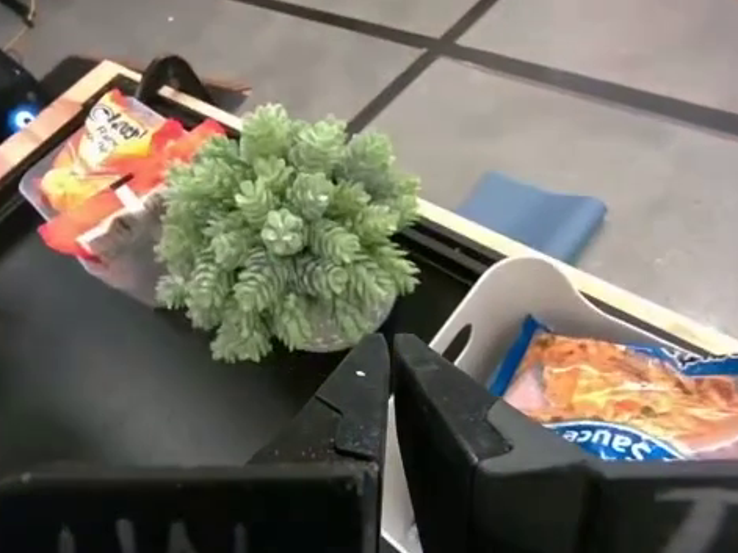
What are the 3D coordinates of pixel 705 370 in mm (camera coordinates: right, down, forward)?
(132, 37, 204)

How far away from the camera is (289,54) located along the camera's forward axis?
6.994ft

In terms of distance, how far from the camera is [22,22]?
3088 millimetres

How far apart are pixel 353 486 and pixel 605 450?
0.187 m

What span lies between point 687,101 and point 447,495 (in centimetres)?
170.3

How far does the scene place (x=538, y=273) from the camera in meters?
0.239

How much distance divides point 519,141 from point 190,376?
1390 mm

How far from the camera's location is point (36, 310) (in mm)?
426

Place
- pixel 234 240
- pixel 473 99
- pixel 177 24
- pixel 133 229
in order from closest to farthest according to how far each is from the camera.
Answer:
pixel 234 240, pixel 133 229, pixel 473 99, pixel 177 24

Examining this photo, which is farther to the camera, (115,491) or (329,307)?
(329,307)

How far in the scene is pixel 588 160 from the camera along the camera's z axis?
4.664ft

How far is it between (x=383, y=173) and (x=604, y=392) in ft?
0.484

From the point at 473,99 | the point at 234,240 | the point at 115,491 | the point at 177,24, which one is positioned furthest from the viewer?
the point at 177,24

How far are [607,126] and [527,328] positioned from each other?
1.425m

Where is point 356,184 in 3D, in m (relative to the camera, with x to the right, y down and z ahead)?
(-0.007, -0.047, 0.261)

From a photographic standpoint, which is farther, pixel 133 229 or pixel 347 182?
pixel 133 229

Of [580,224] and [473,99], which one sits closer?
[580,224]

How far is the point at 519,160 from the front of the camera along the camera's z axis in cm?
148.9

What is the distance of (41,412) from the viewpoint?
1.202 ft

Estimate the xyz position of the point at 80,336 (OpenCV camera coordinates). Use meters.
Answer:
(-0.231, 0.048, 0.398)

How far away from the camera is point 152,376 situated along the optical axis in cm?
35.6

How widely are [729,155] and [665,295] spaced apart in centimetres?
44.8

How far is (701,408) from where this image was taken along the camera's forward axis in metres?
0.191
